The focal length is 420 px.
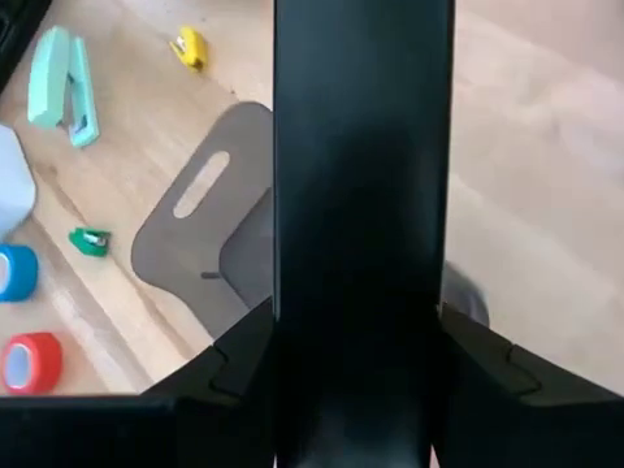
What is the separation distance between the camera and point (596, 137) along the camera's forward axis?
247 mm

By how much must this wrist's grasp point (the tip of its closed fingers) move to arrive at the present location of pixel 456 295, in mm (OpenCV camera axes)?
(83, 20, 159)

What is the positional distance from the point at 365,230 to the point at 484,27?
0.882 feet

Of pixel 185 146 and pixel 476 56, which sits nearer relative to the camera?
pixel 476 56

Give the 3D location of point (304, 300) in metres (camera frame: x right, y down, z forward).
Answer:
(-0.001, 0.012, 0.076)

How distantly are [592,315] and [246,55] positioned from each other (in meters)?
0.316

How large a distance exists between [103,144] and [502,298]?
38.7 cm

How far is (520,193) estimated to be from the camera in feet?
0.854

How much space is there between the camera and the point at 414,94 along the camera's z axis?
7.2cm

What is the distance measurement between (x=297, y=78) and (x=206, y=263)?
27.1cm

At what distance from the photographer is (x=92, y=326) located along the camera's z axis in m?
0.396

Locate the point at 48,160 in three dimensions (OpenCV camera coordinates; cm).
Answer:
(-28.9, -8.0, 45.3)

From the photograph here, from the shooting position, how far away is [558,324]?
0.244m

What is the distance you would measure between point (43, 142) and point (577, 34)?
0.503 meters

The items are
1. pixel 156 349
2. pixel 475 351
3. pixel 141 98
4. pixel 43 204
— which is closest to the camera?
pixel 475 351

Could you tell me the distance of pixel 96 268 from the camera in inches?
15.83

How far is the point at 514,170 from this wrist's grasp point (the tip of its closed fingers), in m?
0.202

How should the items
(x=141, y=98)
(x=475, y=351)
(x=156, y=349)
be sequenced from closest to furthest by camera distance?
(x=475, y=351) → (x=156, y=349) → (x=141, y=98)

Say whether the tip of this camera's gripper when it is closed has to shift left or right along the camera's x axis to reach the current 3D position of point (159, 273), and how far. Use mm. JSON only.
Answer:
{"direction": "left", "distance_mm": 113}

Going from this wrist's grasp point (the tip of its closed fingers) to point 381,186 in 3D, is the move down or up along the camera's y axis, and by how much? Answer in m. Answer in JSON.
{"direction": "up", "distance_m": 0.027}

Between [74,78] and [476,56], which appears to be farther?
[74,78]

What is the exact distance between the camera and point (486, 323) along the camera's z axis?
10.19 inches

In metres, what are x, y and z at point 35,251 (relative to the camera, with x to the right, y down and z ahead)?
(-0.297, 0.019, 0.443)

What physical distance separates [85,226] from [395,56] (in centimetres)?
42.1

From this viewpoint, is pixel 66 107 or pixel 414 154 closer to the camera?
pixel 414 154

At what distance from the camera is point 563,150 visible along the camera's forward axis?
254 mm

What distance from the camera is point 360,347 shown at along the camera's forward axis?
76 millimetres
